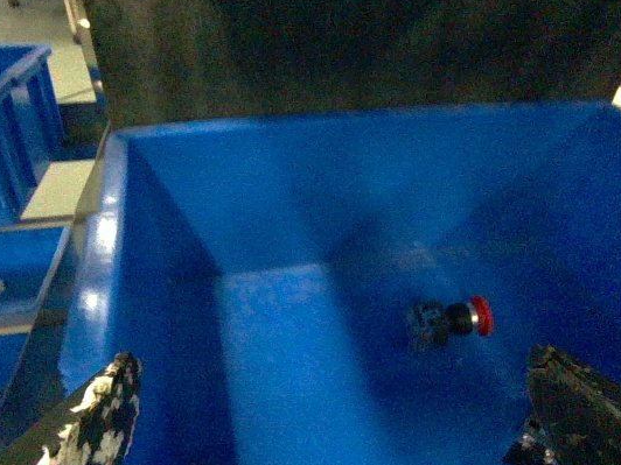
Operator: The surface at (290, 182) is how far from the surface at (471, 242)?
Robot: 232 mm
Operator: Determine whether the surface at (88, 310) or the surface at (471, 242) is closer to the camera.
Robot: the surface at (88, 310)
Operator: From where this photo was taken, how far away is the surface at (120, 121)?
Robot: 379 mm
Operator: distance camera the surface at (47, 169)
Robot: 718 mm
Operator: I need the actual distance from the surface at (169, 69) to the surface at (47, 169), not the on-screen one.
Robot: 460 mm
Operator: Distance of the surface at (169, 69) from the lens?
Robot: 366 mm
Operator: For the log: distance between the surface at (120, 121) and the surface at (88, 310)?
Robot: 202 mm
